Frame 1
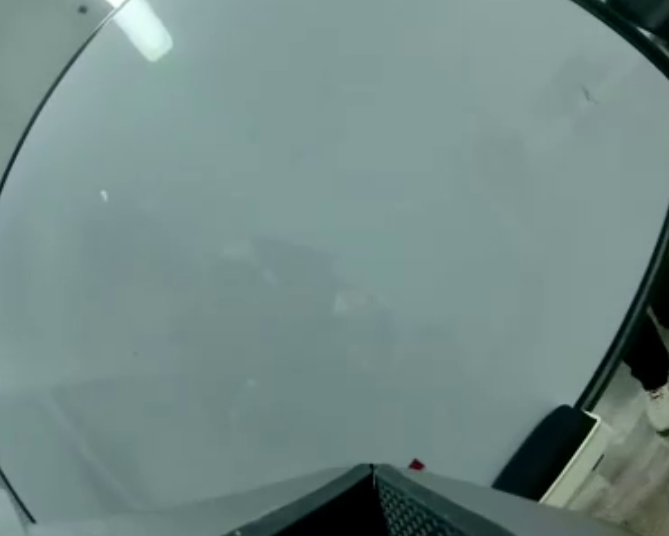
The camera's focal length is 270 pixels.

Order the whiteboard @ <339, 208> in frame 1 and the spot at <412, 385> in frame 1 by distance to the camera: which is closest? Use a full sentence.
Between the whiteboard @ <339, 208> in frame 1 and the spot at <412, 385> in frame 1, the one more in the foreground is the spot at <412, 385> in frame 1.

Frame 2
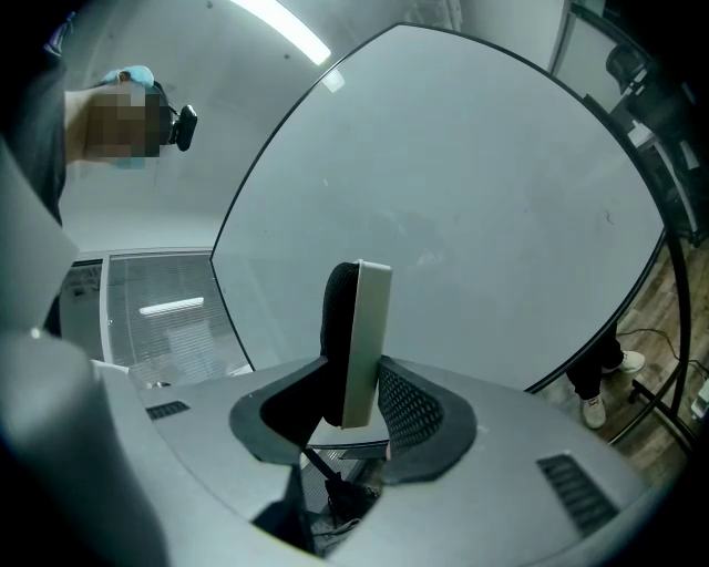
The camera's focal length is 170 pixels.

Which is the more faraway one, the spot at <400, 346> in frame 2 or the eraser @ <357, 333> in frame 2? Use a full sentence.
Of the spot at <400, 346> in frame 2 and the eraser @ <357, 333> in frame 2, the more remote from the camera is the spot at <400, 346> in frame 2.

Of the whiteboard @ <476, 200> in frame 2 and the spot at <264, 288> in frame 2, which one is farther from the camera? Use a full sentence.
Comparing the whiteboard @ <476, 200> in frame 2 and the spot at <264, 288> in frame 2, the more distant object is the spot at <264, 288> in frame 2.

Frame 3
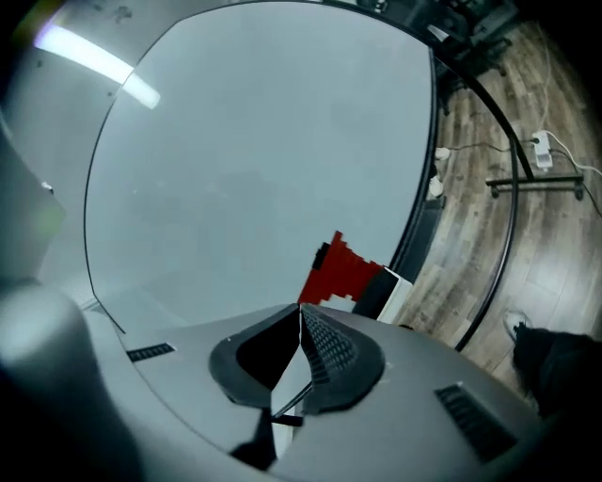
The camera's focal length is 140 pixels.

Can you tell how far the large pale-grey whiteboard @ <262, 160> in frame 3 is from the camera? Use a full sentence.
The distance between the lens and the large pale-grey whiteboard @ <262, 160> in frame 3 is 149 mm.

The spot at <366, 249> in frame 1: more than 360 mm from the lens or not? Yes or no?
no

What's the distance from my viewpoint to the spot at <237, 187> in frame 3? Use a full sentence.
The spot at <237, 187> in frame 3 has a depth from the camera of 152 mm.

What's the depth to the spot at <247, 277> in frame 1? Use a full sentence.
The distance between the lens and the spot at <247, 277> in frame 1 is 199 mm.

